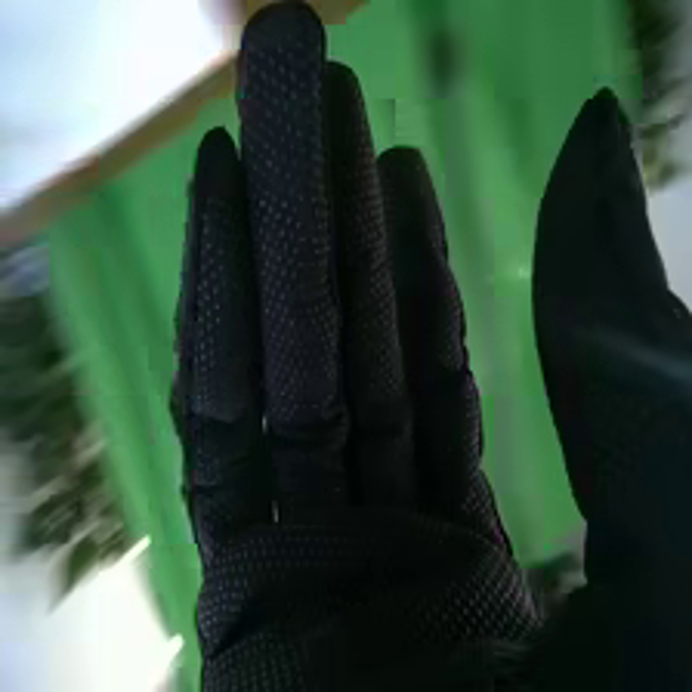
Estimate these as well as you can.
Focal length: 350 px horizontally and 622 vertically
I'd like to know which is nearer the camera: the surface at (66, 165) or the surface at (659, 115).
The surface at (66, 165) is nearer.

Under 5 feet from the camera, the surface at (35, 298)? Reply YES or NO.
NO

What's the distance from my viewpoint to the surface at (131, 115), in feet?
The depth is 1.0 feet.

please estimate depth for the surface at (100, 434)
Give it in feet.
Close to 4.1 feet.

What distance separates the surface at (91, 508) from the camera, in feet?
Looks like 8.7 feet.

Give me the range from the camera to the surface at (668, 134). Give it in feet.
I'd say 7.3 feet.

I need the actual distance from the surface at (35, 298) to the surface at (659, 115), not the on-screen one. Give it in feet.
Roughly 14.6 feet.

